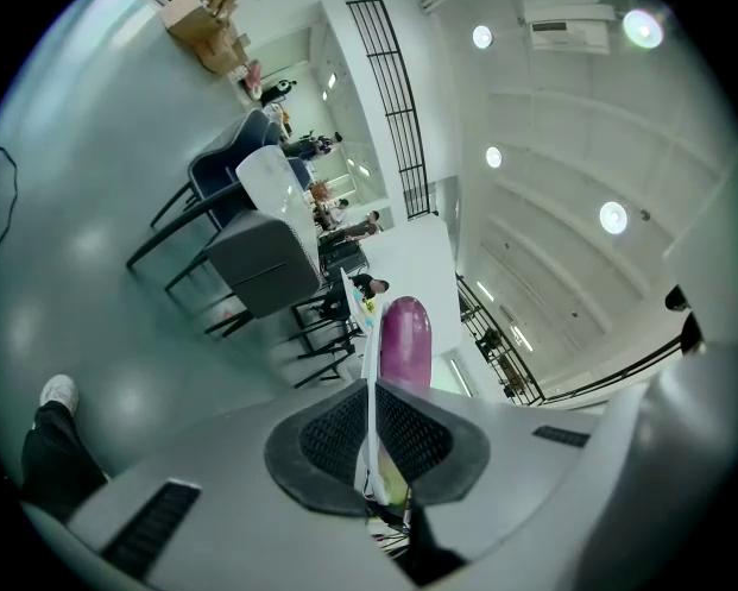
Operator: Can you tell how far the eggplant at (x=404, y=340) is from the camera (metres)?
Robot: About 0.147m
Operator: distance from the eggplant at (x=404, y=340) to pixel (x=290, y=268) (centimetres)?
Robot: About 58.5cm
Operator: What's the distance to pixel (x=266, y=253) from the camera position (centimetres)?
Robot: About 57.9cm
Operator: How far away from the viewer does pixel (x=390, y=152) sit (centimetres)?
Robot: About 392.2cm
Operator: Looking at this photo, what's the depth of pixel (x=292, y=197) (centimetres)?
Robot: About 103.4cm
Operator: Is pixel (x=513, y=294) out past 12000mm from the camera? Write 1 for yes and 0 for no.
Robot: 0
